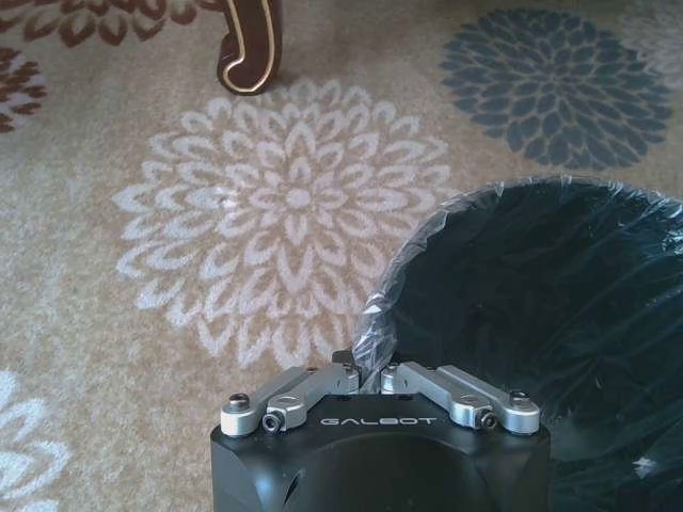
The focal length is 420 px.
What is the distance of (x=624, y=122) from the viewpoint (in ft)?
2.13

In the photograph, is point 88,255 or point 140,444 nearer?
point 140,444

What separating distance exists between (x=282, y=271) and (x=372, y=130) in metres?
0.26

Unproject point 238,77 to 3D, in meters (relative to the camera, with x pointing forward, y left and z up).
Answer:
(0.599, 0.150, 0.264)

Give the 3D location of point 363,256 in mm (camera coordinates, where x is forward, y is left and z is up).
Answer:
(517, -25, 6)

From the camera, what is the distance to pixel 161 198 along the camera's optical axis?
53.6cm

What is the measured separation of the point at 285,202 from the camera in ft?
1.79

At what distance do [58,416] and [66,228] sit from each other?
0.22m

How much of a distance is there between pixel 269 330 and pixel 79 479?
0.22 meters

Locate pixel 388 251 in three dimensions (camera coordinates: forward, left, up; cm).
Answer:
(52.5, -5.7, 1.3)

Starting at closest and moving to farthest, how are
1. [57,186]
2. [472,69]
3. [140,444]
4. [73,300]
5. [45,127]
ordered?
1. [140,444]
2. [73,300]
3. [57,186]
4. [45,127]
5. [472,69]

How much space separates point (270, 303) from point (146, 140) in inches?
11.85

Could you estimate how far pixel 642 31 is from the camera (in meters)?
0.76

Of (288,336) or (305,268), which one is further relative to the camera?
(305,268)

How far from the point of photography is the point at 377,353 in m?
0.17

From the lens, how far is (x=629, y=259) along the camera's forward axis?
234 millimetres

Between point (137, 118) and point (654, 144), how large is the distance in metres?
0.77

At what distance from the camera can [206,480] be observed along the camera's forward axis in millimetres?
398

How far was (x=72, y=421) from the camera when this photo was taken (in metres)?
0.41

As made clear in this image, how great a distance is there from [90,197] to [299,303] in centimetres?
30.3

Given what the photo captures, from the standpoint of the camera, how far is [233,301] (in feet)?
1.57

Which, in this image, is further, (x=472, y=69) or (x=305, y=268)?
(x=472, y=69)

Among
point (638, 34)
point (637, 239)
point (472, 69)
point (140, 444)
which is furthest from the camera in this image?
point (638, 34)
